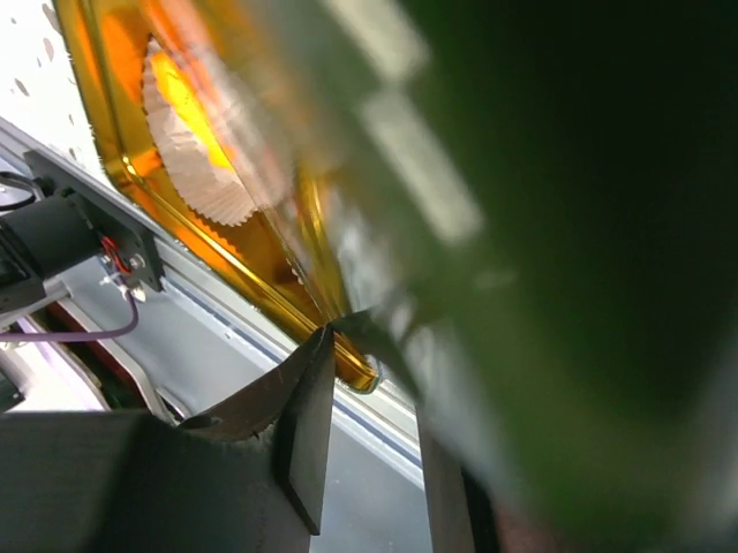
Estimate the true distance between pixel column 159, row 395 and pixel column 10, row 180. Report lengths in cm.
About 34.2 cm.
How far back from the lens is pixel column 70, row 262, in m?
About 0.400 m.
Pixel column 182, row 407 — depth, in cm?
About 61.6 cm.
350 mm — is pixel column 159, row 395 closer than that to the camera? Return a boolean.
False
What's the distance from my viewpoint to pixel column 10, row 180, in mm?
About 442 mm.
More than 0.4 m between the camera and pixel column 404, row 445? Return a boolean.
False
